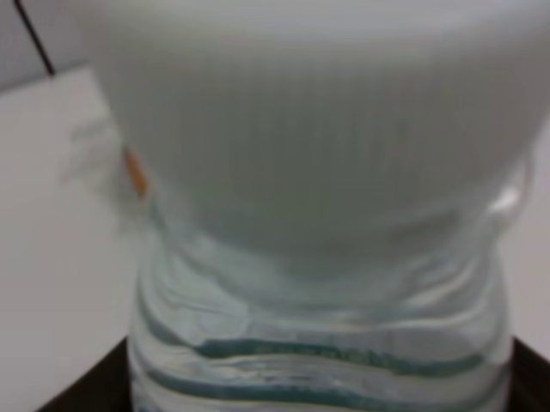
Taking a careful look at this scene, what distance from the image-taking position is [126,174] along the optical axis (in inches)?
11.30

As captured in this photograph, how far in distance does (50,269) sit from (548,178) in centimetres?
24.1

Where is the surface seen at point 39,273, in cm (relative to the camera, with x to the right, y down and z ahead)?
(-10.8, 3.3, 24.4)

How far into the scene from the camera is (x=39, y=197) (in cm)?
28.0

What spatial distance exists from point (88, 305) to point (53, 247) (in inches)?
1.66

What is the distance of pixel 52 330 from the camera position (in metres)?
0.22

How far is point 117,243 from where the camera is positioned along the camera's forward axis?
0.828ft

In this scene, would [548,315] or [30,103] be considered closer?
[548,315]

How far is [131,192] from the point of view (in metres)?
0.28

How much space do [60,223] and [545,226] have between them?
231 mm

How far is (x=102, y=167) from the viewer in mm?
293

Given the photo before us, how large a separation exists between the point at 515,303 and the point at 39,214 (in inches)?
8.97

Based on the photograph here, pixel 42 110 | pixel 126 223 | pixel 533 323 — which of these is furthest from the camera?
pixel 42 110

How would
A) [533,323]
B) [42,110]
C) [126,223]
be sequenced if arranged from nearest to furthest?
[533,323] < [126,223] < [42,110]

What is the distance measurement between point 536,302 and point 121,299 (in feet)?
0.56

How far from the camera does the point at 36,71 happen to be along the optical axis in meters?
0.37

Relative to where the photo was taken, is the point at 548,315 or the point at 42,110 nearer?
the point at 548,315

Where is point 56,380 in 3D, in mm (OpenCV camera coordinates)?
(-85, 69, 205)

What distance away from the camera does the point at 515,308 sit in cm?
20.8

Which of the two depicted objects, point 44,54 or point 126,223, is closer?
point 126,223

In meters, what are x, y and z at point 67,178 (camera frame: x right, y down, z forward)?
(-0.113, -0.013, 0.289)

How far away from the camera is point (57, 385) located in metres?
0.20

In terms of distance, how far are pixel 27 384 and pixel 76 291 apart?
44 mm
